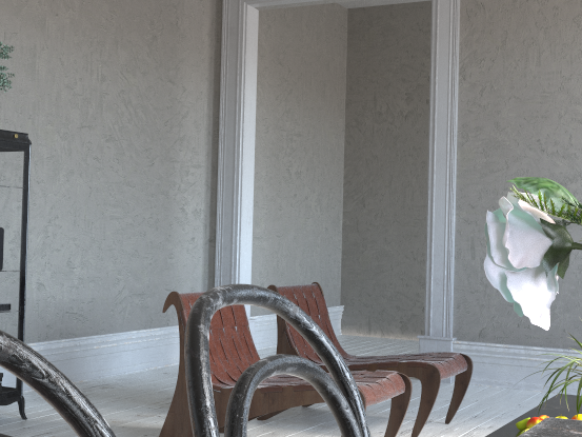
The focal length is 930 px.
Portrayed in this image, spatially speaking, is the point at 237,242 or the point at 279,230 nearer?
the point at 237,242

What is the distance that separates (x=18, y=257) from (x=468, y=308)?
9.97 feet

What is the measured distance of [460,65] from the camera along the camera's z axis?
6395 mm

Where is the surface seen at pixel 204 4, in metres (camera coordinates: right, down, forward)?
(-0.67, -1.66, 7.26)

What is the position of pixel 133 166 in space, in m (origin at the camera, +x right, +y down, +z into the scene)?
(-1.10, -0.36, 6.53)

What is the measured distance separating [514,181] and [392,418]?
362cm

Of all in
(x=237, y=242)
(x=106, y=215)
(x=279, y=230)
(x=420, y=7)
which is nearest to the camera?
(x=106, y=215)

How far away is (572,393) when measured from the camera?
5931 mm

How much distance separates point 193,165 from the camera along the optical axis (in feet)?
23.5

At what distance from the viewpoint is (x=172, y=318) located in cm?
695

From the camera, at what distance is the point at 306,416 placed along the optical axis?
5.05 metres

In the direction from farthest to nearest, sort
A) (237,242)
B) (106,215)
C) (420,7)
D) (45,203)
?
(420,7) > (237,242) > (106,215) > (45,203)

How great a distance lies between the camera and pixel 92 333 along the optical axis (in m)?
6.19

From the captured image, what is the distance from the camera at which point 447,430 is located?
15.6 feet

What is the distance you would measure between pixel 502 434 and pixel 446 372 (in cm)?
132

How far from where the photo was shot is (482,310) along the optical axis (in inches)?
247

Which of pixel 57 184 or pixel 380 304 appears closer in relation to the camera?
pixel 57 184

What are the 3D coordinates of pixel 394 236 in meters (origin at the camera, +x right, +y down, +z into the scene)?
(1.02, 0.18, 9.13)

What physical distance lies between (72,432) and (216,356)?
2.93 ft

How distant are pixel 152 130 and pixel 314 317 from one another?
2.27 meters

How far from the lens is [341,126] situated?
9379mm

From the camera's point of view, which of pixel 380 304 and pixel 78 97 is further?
pixel 380 304

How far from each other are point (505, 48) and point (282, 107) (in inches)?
102
